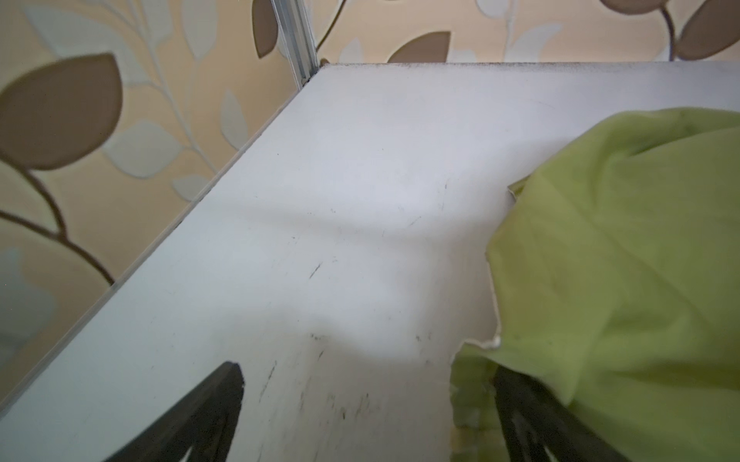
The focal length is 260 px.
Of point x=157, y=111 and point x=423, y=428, point x=423, y=428 is lower.
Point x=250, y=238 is 0 inches above the table.
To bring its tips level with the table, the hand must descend 2 inches.
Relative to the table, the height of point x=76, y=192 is 2 inches.
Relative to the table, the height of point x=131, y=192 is 1 inch.
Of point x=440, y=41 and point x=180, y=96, point x=440, y=41 is lower.
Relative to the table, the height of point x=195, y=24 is 4 inches.
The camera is 6 inches above the table.
